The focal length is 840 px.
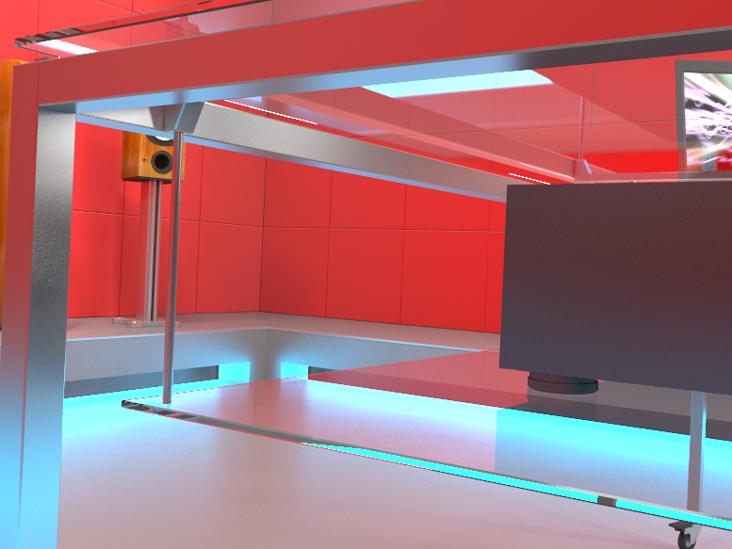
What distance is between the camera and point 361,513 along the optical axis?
6.26 feet

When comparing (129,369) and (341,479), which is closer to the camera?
(341,479)

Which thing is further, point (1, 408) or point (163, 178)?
point (163, 178)

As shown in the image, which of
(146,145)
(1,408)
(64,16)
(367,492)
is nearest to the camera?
(1,408)

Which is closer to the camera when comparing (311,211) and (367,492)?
(367,492)

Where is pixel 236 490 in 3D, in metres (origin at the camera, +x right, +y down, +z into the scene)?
(-0.32, 0.53, 2.07)

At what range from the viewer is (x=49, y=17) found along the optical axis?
3784 mm

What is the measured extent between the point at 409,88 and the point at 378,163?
19 cm

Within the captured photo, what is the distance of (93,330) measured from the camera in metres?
3.42

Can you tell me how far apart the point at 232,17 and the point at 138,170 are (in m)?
3.34

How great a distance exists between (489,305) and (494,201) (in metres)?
0.51

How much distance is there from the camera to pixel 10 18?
3.64 m

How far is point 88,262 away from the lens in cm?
401

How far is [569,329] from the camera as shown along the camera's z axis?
23.8 inches

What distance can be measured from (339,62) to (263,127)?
0.89ft

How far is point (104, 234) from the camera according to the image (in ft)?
13.4

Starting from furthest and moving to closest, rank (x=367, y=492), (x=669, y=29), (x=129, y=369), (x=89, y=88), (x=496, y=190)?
(x=129, y=369), (x=367, y=492), (x=496, y=190), (x=89, y=88), (x=669, y=29)

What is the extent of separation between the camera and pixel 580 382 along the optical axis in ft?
2.05

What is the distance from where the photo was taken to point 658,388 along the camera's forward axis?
0.68m

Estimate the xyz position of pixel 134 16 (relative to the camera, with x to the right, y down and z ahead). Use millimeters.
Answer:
(-114, -127, 414)

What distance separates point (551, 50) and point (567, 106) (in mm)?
286

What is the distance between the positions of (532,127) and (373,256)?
3.85 meters

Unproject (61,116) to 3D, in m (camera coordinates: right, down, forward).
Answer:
(-0.17, -0.09, 0.47)
